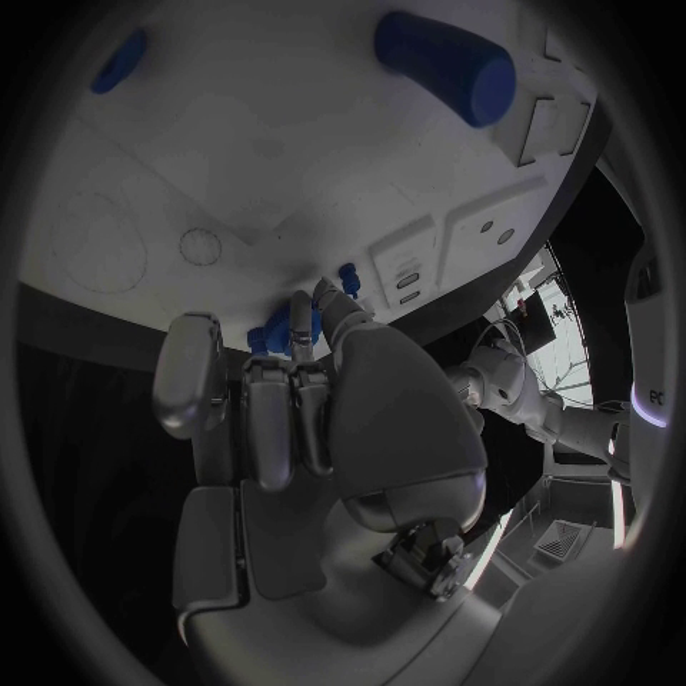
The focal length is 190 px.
In camera coordinates, the spot at (488, 436) has a depth of 96.0 centimetres.
The distance between the camera and the spot at (493, 219) comes out to 12.2 centimetres.
distance from the spot at (436, 195) to the spot at (396, 289) is roughly 8.9 centimetres
The distance between the camera and the spot at (352, 225) comes out to 11.0 centimetres.
The real-world distance between the spot at (488, 436) and the spot at (456, 189) is approximately 135.6 centimetres.
For the spot at (186, 176) versus the spot at (436, 195), closer to the camera is the spot at (186, 176).
The straight-line distance between the spot at (352, 225) and the spot at (493, 219) is 13.0 centimetres.
